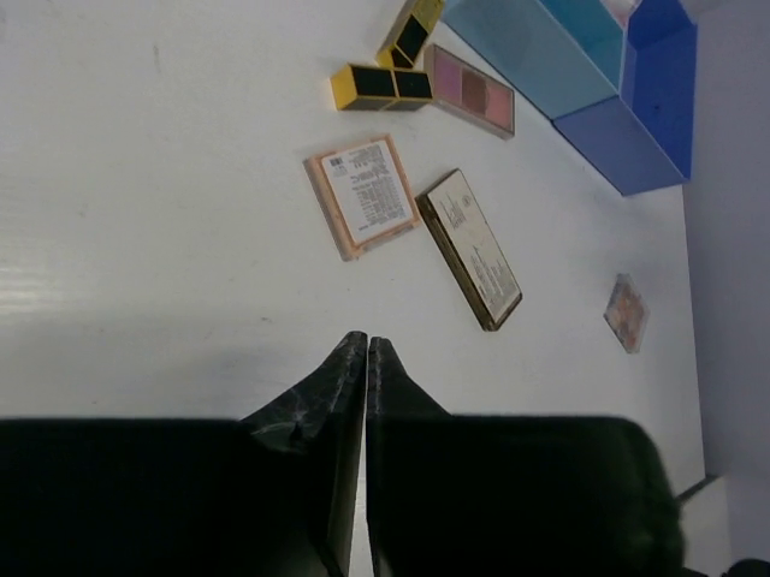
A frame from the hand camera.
the pink palette at (466, 93) depth along approach from the jaw tips - 298 mm
the pink palette at (466, 93) side relative to gripper (left/right) - right
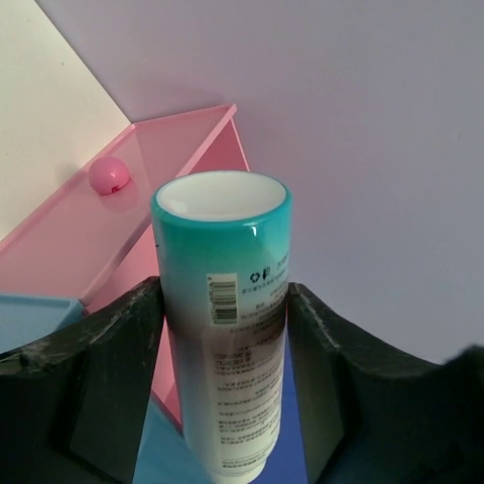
the small pink ball at (109, 175) depth along approach from the jaw tips - 57 mm
the small pink ball at (109, 175) side relative to gripper (left/right) - left
